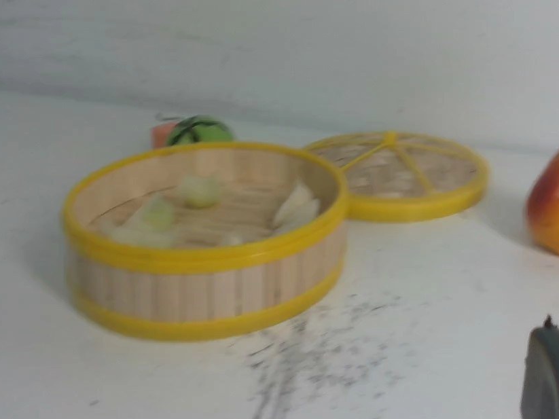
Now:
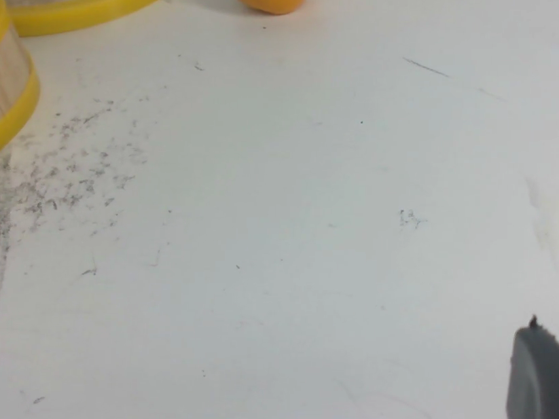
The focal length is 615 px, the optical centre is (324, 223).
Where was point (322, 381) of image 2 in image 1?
out of view
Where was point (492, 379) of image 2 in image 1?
out of view
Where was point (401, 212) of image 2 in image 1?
out of view
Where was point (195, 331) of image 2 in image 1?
out of view
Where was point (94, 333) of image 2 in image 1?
out of view
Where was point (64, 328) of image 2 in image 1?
out of view
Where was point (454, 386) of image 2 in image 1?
out of view
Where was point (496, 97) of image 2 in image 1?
out of view
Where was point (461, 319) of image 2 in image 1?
out of view
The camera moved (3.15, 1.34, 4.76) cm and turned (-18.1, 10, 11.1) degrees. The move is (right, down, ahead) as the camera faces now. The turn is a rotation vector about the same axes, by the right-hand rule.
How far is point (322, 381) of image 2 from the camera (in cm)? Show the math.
Match in image 1: out of view, so can't triangulate
Depth ~ 25.2 cm
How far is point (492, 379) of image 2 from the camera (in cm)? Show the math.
Match in image 1: out of view, so can't triangulate
Depth ~ 24.5 cm
